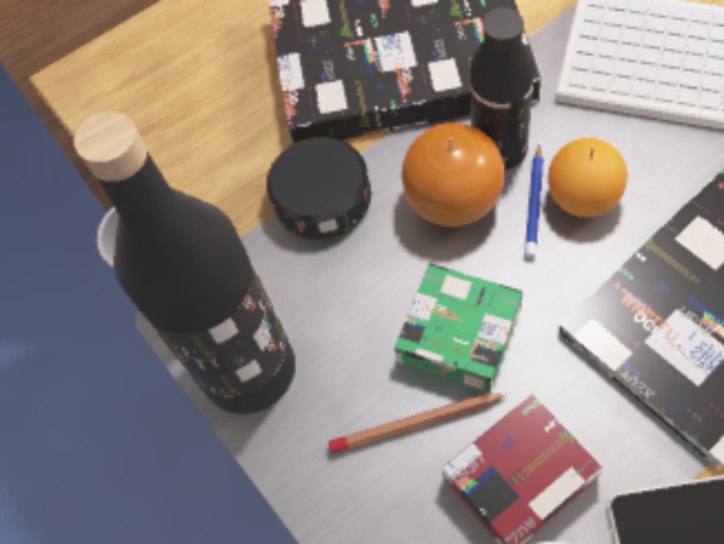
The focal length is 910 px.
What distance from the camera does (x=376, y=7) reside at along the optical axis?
2.766 ft

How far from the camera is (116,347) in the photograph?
57.38 inches

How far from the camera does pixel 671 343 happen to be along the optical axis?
0.672m

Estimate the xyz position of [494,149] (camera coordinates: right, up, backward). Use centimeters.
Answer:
(10.5, 9.7, -71.7)

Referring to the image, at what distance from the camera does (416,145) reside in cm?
72.1

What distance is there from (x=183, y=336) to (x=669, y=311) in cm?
36.4

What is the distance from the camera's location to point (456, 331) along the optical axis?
2.237ft

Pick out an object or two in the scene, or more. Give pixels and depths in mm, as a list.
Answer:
- book (385, 49): 818 mm
- pen (534, 205): 749 mm

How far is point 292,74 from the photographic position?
817 mm

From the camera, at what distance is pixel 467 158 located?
2.296 feet

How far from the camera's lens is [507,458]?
0.631m

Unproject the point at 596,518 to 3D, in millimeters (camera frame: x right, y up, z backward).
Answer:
(167, -176, -632)
